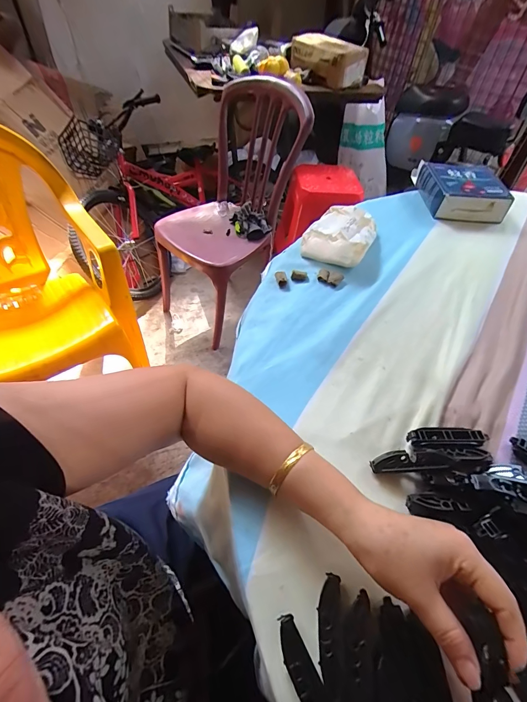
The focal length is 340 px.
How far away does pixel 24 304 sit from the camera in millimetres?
1145

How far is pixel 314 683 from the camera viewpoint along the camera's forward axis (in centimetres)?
23.5

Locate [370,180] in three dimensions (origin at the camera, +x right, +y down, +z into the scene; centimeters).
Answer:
(68.3, -108.9, 215.0)

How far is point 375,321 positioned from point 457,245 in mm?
286

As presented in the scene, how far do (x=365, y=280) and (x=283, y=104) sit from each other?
100.5 cm

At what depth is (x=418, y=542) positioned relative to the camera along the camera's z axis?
0.743ft

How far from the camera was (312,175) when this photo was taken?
1563 mm

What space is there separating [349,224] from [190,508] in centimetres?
49.9

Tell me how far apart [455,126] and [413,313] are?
208.0 centimetres

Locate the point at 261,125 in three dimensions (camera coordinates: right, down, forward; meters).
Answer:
(-0.010, -0.914, 1.360)

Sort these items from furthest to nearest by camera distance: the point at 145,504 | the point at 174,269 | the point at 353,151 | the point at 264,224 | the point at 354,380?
1. the point at 353,151
2. the point at 174,269
3. the point at 264,224
4. the point at 145,504
5. the point at 354,380

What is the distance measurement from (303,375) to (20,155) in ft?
4.027

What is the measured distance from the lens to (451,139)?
1.984 m

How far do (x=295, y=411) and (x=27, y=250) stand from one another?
1.245 meters

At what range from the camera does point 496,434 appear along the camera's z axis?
1.229 feet

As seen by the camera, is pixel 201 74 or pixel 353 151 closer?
pixel 201 74

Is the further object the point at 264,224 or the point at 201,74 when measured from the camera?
the point at 201,74

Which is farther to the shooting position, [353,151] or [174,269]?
[353,151]

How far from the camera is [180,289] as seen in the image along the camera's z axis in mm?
1817

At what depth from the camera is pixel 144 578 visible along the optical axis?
305mm

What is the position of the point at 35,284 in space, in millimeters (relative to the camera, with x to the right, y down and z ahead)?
(-801, -234, 1183)

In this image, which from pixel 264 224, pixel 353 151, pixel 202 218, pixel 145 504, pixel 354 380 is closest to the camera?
pixel 354 380

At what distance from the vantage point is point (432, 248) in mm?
604
